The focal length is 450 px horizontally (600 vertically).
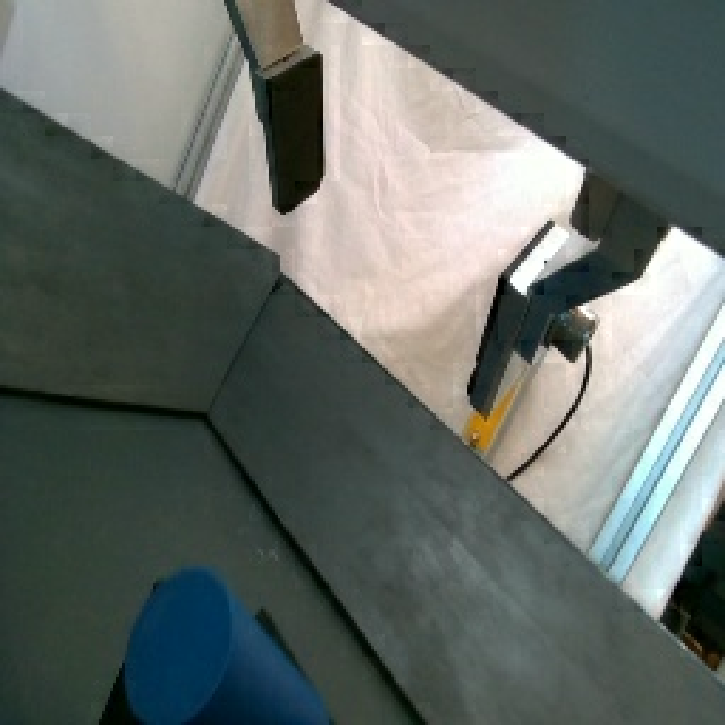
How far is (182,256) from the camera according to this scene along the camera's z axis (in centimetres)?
54.2

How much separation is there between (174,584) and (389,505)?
1.072ft

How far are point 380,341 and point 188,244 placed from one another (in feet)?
0.947

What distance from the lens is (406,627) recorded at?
404mm

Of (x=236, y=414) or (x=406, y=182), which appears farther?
(x=406, y=182)

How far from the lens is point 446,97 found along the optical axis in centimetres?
72.3

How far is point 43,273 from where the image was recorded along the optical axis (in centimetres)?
40.6

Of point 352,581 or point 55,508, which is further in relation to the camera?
point 352,581

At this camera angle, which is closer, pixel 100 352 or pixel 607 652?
pixel 607 652

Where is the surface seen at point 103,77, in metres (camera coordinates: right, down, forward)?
(-0.476, -0.410, 0.833)

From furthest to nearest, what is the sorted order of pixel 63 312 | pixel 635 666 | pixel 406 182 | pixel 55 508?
pixel 406 182, pixel 63 312, pixel 635 666, pixel 55 508

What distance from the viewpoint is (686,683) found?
0.374 meters

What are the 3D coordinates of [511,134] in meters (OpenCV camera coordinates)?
(0.233, -0.257, 0.653)

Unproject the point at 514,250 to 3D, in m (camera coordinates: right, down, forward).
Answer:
(0.218, -0.117, 0.603)

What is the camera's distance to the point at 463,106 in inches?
27.70

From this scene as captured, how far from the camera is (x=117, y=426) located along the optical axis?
17.27 inches

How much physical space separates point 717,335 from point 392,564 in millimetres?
396

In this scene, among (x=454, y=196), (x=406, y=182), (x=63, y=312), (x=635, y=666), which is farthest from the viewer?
(x=406, y=182)

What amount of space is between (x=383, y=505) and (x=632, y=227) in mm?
406

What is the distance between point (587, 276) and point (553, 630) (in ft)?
1.252

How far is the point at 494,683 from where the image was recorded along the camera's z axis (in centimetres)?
37.8

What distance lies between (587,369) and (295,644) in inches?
15.23

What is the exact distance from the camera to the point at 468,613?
40.9 centimetres
